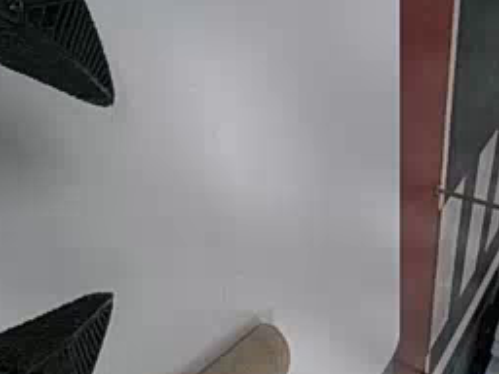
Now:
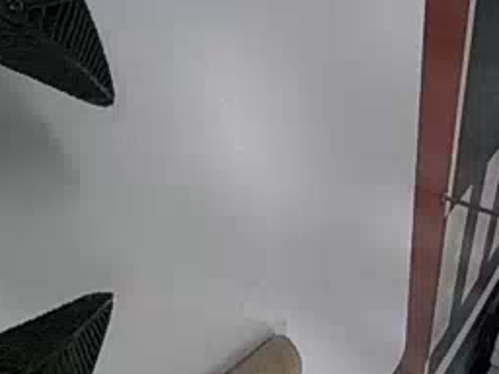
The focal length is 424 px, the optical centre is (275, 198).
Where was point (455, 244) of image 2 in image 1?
[450, 236]
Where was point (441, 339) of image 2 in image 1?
[441, 332]
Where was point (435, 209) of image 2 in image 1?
[428, 201]
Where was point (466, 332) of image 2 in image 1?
[466, 324]
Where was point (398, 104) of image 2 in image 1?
[377, 87]
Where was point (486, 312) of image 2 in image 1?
[484, 304]
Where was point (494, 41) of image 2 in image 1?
[480, 33]
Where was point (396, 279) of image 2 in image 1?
[386, 267]
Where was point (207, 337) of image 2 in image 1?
[189, 327]
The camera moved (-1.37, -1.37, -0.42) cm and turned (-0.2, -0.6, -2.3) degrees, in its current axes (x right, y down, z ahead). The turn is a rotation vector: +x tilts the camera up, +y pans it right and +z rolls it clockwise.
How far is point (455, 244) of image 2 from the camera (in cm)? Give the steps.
Same point in image 1: (450, 236)
Lens distortion: small
Corrected for the turn = (450, 236) rotated by (0.2, 0.6, 2.3) degrees = (454, 242)
Shift in y = 242 - 244 = -2 px, too small to triangulate
Estimated depth ≈ 408.1 cm
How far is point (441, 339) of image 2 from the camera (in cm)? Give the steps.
Same point in image 1: (441, 332)
Lens distortion: small
Corrected for the turn = (441, 332) rotated by (0.2, 0.6, 2.3) degrees = (440, 338)
Shift in x = 440 - 441 = -1 px, too small to triangulate
Estimated depth ≈ 497.5 cm
